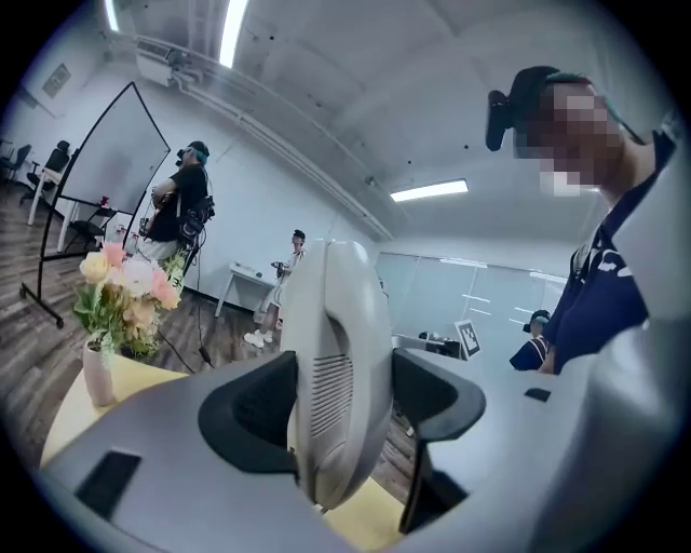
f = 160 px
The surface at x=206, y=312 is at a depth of 1923mm.
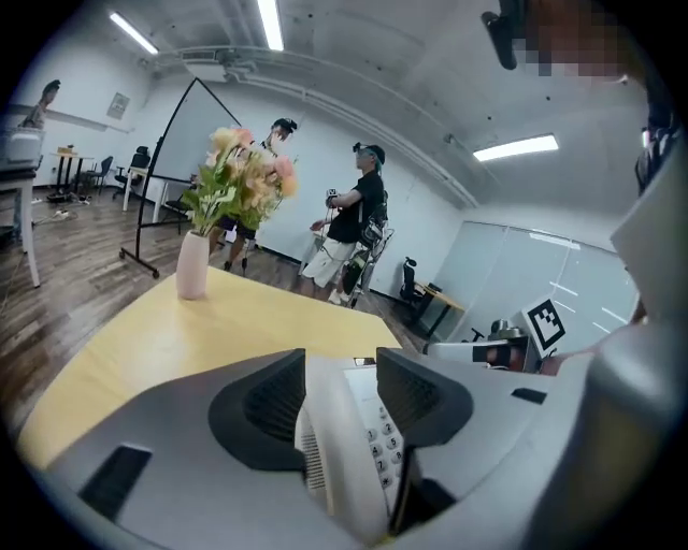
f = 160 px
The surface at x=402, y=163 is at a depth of 2850mm.
